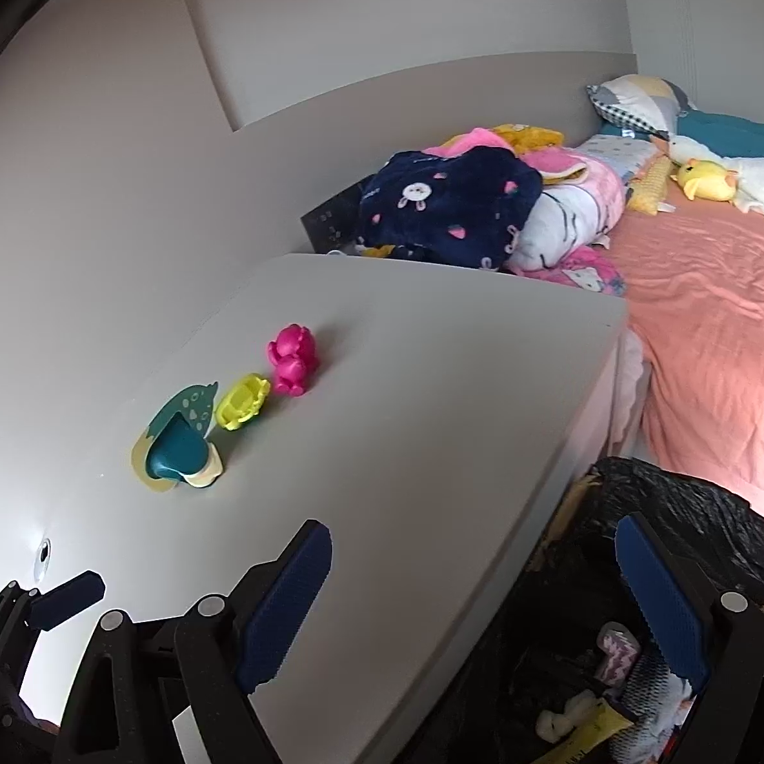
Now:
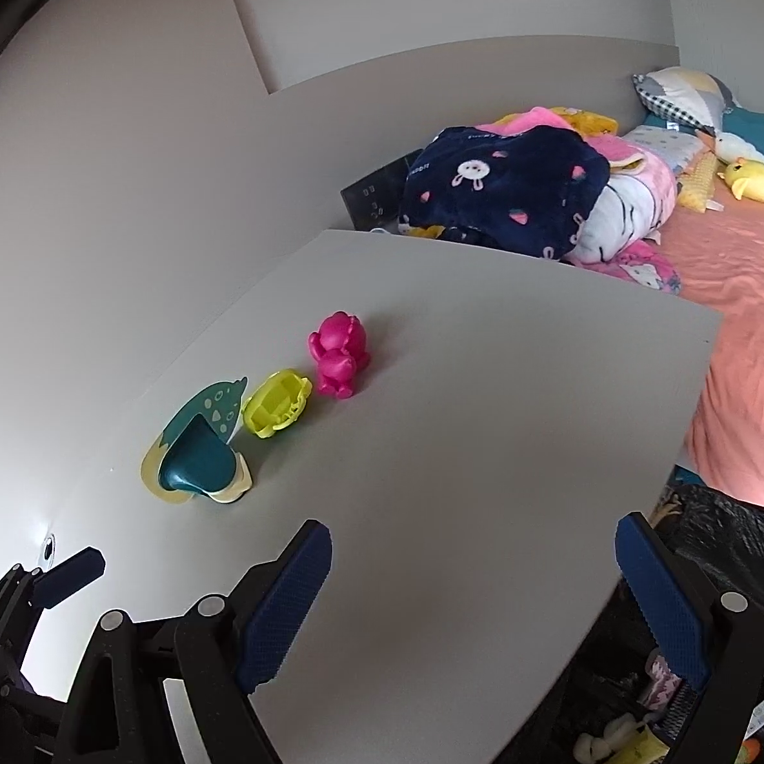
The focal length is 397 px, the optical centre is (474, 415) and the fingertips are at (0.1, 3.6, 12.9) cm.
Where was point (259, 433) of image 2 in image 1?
[227, 426]
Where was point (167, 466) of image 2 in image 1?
[152, 455]
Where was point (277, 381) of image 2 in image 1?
[242, 383]
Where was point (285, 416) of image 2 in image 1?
[248, 411]
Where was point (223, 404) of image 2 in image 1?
[198, 405]
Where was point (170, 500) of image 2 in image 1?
[155, 488]
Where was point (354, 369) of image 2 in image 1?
[304, 370]
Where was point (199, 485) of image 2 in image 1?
[179, 470]
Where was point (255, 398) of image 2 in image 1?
[224, 398]
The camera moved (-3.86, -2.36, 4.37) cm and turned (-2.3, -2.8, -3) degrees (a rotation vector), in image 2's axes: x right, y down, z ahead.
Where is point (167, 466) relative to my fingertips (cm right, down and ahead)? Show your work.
Same point in image 1: (152, 455)
Lens distortion: too large to triangulate
Depth ≈ 19.4 cm
Right of the camera ≈ -19.5 cm
Down from the camera ≈ 3.2 cm
Offset = (right, down, depth) - fingertips = (-19.5, 3.2, 19.4) - (0.1, 3.6, 12.9) = (-19.6, -0.4, 6.5) cm
If I closed now, would that point be between the fingertips? no
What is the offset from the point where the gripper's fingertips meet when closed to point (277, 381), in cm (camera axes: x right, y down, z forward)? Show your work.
Same point in image 1: (242, 383)
Lens distortion: too large to triangulate
Depth ≈ 24.3 cm
Right of the camera ≈ -13.3 cm
Down from the camera ≈ -2.3 cm
Offset = (right, down, depth) - fingertips = (-13.3, -2.3, 24.3) - (0.1, 3.6, 12.9) = (-13.4, -5.9, 11.4) cm
If I closed now, would that point be between the fingertips? no
